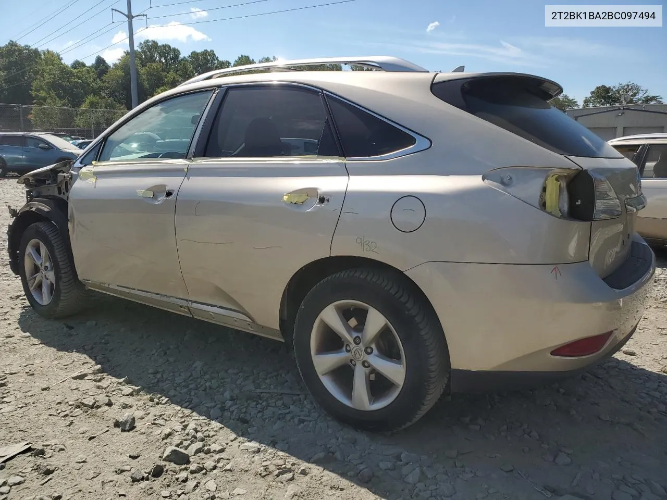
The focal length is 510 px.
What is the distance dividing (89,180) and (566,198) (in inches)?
124

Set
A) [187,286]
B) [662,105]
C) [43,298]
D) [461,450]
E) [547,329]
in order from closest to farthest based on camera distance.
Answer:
[547,329] → [461,450] → [187,286] → [43,298] → [662,105]

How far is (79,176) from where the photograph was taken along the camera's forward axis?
3803 millimetres

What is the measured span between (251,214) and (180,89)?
4.18ft

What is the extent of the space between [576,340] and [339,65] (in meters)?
1.86

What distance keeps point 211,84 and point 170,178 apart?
2.18 ft

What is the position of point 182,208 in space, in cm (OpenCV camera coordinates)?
(-87, -24, 296)

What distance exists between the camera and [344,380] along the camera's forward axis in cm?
262

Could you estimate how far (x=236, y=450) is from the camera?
2.43 meters

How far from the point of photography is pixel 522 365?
6.96 ft

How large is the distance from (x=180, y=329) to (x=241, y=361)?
80 cm

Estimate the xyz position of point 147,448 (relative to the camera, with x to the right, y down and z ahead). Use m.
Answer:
(-0.89, 0.95, 2.46)

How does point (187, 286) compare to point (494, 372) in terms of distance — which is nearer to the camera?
point (494, 372)

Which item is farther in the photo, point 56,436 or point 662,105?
point 662,105

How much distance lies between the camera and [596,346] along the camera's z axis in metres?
2.11

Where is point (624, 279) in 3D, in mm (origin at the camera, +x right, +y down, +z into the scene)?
(1294, 133, 2279)

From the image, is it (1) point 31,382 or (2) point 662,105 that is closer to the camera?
(1) point 31,382

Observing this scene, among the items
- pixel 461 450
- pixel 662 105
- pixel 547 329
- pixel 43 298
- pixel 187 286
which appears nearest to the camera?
pixel 547 329

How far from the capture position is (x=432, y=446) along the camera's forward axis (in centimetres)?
246

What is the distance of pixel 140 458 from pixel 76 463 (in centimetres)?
28

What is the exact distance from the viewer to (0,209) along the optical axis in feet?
33.1

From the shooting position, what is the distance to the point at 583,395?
2.93 metres

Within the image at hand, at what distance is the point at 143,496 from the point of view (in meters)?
2.14
